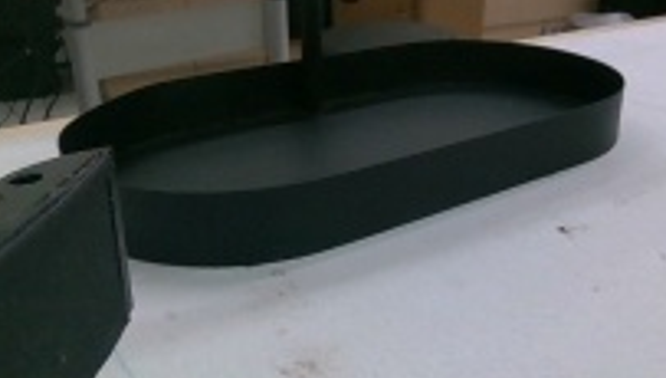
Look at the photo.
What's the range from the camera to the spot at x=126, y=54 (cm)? It's roughly 185.0 cm from the lens.
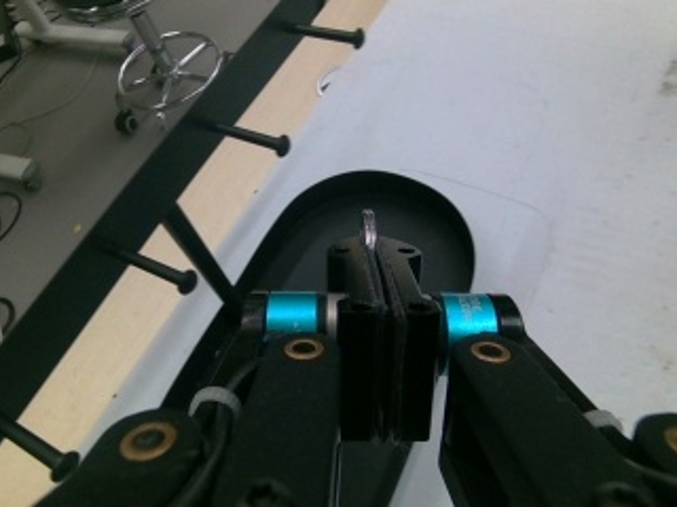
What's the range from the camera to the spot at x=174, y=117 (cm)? It's roughly 138.3 cm from the lens.
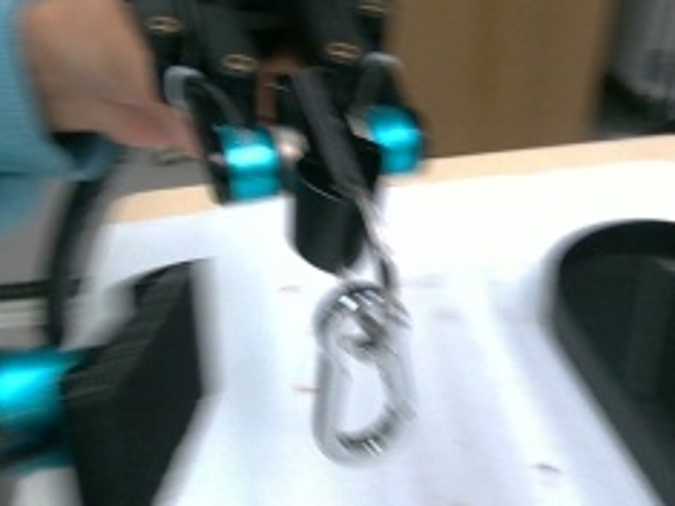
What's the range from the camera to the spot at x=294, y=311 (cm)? It's roughly 41.6 cm from the lens.
